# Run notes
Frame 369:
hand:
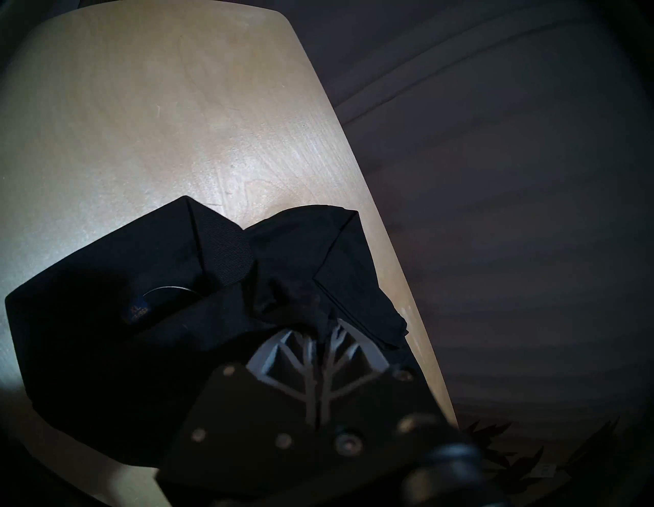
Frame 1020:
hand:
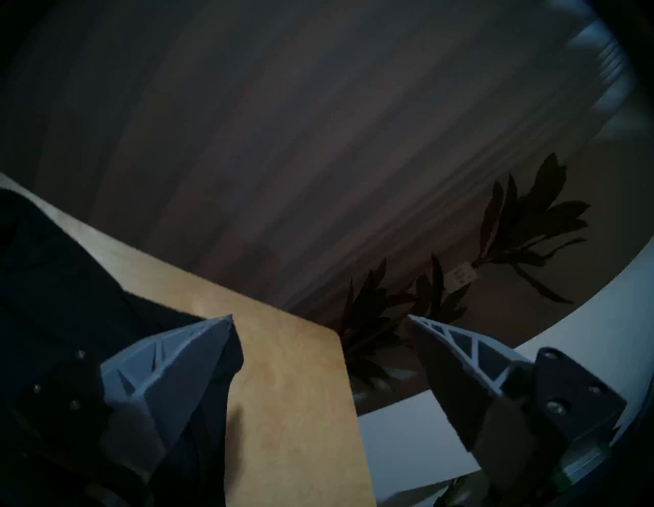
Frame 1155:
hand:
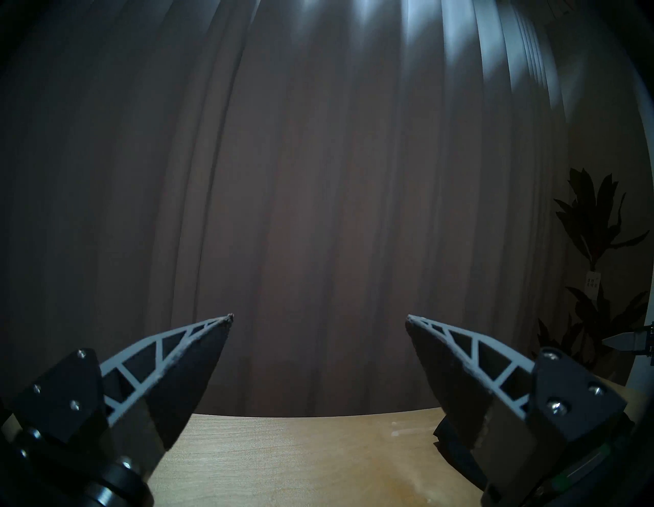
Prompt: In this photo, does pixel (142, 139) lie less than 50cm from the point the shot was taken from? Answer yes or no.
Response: No

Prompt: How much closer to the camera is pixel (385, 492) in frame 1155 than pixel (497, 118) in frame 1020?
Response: 56.1cm

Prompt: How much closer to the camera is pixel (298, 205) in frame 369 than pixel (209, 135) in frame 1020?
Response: 42.6cm

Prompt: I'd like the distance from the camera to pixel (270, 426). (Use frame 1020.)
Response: 30.7cm

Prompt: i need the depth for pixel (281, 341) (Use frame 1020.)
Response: 41.7cm

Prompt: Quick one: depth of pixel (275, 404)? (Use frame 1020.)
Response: 33.3cm

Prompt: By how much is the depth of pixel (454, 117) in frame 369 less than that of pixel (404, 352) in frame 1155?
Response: 27.1cm

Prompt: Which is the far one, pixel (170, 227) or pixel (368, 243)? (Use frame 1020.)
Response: Pixel (368, 243)

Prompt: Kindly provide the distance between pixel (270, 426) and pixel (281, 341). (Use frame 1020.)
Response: 13.6cm

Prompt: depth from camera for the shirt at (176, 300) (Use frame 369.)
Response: 16.5cm

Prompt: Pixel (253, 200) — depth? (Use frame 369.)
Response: 23.1cm

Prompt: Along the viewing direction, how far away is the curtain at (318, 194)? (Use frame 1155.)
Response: 86.7cm

